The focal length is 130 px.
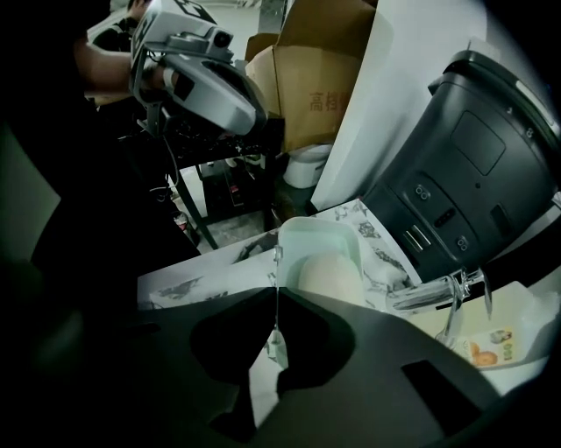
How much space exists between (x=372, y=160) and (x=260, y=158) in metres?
0.908

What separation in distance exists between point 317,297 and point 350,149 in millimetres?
592

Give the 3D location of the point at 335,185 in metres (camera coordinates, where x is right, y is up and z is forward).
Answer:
(0.285, 0.192, 0.650)

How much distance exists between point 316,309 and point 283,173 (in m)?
1.208

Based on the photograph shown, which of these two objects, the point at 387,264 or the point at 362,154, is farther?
the point at 362,154

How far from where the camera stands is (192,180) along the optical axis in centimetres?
137.0

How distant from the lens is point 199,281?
0.150m

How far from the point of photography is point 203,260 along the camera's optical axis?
0.533 feet

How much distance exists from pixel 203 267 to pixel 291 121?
24.40 inches

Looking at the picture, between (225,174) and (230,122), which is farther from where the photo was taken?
(225,174)

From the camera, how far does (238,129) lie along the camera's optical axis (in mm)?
79

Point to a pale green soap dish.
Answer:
(320, 241)

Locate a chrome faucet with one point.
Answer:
[438, 293]

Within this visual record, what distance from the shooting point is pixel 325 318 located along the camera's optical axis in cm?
5.5

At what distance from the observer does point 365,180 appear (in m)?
0.770

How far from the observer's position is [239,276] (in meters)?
0.176

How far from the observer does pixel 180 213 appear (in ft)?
2.776

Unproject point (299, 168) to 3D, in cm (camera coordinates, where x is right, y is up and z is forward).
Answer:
(13.9, 40.5, 94.1)

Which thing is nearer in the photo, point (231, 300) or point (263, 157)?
point (231, 300)
